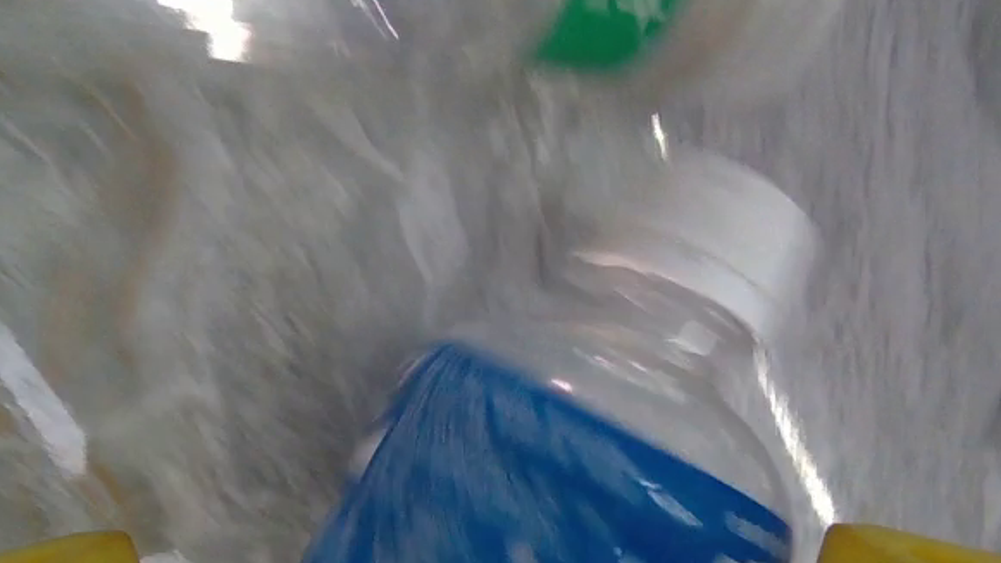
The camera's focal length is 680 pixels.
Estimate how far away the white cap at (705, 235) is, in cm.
14.7
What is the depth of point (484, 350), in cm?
13.6
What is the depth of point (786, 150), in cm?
14.7
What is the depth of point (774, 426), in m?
0.15
